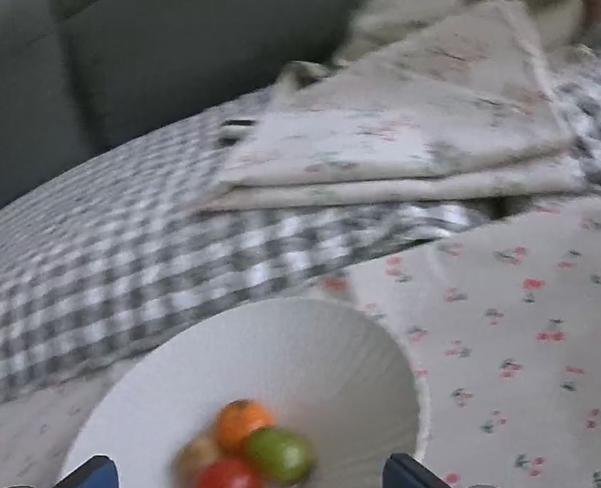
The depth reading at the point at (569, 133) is 0.341 m.
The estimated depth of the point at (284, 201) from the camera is 0.417 m.
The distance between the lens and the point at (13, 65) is 0.881 m.
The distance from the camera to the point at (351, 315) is 0.297 m.
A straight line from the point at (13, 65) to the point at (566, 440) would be 1.040 m long.
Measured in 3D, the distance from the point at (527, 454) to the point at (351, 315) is 0.124 m.
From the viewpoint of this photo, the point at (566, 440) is 0.213 m away.
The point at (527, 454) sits 0.219 m from the camera.
